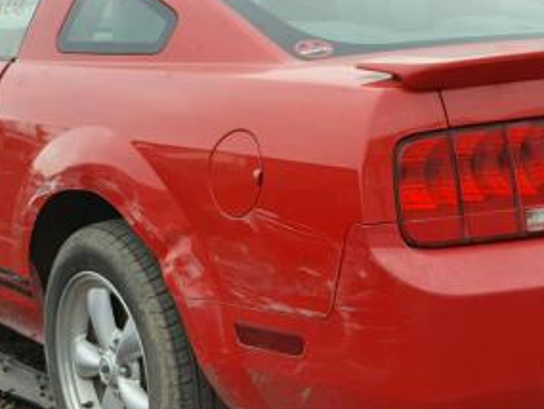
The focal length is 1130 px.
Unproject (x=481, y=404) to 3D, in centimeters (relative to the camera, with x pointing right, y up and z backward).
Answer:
(40, -38, -215)

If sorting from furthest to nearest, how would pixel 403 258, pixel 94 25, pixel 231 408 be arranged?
pixel 94 25 > pixel 231 408 > pixel 403 258

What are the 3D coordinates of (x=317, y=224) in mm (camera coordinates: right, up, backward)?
(90, -39, -2197)

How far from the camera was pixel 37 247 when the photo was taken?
3207mm

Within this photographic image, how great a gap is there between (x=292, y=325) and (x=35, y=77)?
1.26 m

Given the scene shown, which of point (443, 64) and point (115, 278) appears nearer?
point (443, 64)

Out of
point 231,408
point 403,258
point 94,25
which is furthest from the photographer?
point 94,25

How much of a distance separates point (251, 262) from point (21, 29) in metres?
1.41

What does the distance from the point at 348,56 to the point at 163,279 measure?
2.22 feet

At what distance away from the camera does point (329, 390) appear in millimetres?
2274

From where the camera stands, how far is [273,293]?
2.32 m

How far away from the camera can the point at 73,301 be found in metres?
3.04

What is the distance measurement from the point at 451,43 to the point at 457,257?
0.77 meters

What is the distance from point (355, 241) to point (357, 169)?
0.14 meters

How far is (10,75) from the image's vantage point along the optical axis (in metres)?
3.27

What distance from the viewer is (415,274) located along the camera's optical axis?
2.09 metres

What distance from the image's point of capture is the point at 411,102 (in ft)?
7.03

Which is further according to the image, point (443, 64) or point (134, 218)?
point (134, 218)

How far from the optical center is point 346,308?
2180mm

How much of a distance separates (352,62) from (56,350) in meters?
1.23

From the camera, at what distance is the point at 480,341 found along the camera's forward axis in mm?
2097

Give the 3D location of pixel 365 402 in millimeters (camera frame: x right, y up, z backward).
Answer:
(185, -389, -2221)

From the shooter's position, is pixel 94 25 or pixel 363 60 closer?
pixel 363 60
